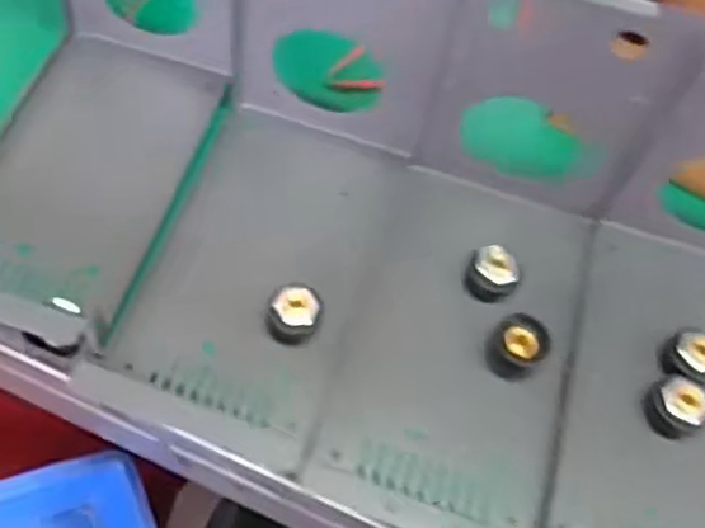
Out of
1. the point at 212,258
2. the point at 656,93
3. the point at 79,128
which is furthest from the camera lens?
the point at 79,128

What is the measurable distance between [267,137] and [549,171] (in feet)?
0.719

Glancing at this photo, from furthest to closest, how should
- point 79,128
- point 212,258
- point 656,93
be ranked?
point 79,128, point 212,258, point 656,93

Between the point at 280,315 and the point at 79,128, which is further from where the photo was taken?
the point at 79,128

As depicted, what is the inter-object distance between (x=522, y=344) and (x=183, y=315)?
0.235m

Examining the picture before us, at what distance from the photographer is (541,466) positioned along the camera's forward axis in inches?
23.30

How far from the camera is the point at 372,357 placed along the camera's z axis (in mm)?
627

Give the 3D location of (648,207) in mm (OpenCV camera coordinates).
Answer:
(222, -44, 672)

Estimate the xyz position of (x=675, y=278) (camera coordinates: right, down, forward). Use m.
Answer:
(0.237, 0.009, 0.666)

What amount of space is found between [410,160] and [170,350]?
238mm

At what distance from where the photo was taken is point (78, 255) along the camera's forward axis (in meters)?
0.751

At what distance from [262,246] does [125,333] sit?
12.0 cm

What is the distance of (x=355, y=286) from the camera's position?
0.653 meters

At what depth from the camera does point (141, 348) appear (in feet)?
1.974

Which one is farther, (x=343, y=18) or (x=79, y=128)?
(x=79, y=128)

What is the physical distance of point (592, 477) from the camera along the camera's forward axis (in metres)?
0.591

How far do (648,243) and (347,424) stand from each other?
267 millimetres

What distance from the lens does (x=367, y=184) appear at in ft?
2.244

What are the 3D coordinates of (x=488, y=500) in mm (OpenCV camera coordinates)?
(85, 148, 578)

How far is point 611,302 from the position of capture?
64.7 cm

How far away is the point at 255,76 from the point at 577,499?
0.376 m

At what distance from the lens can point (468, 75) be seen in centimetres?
59.8
